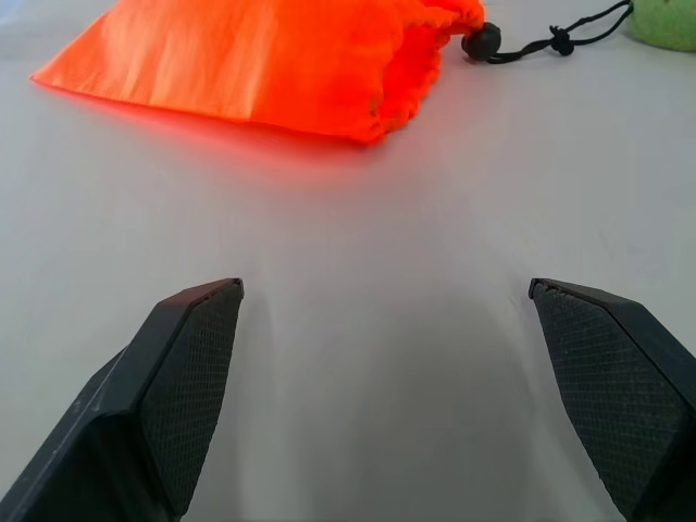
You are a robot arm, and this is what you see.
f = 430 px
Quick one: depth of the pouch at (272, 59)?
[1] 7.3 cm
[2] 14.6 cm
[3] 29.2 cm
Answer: 2
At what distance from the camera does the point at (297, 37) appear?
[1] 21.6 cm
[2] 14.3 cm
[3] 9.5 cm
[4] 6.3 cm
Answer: 2
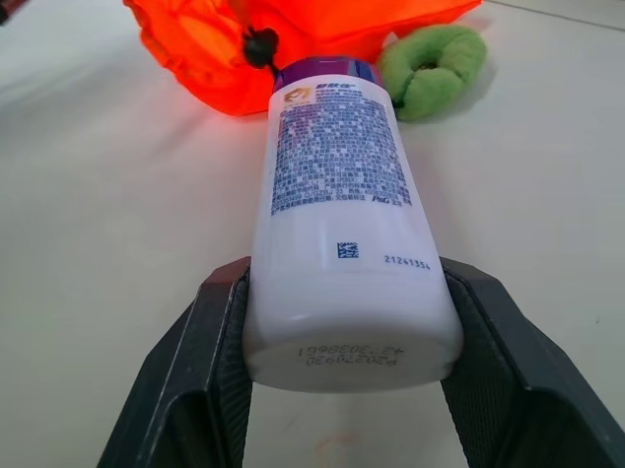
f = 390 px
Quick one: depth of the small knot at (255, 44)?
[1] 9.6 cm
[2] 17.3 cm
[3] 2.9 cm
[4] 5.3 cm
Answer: 2
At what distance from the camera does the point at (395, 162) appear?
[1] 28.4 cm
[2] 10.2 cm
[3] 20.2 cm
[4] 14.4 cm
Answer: 2
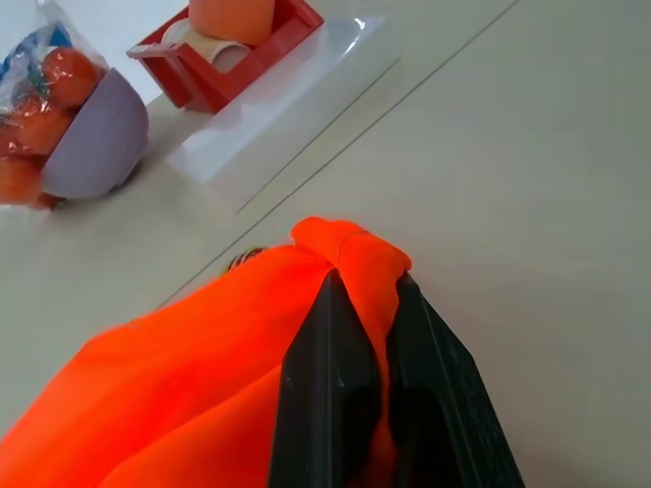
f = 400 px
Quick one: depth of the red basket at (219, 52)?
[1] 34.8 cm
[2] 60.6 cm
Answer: 1
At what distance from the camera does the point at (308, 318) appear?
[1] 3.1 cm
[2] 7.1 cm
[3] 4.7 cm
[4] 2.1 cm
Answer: 2
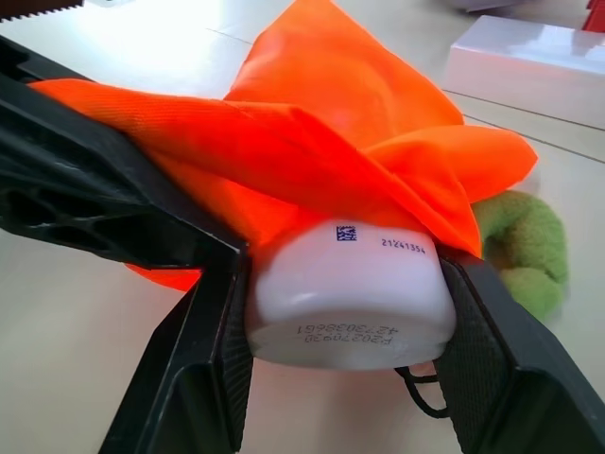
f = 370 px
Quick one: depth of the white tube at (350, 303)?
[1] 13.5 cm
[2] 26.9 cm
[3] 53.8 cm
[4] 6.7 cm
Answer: 4
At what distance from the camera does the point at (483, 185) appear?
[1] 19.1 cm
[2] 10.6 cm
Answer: 2
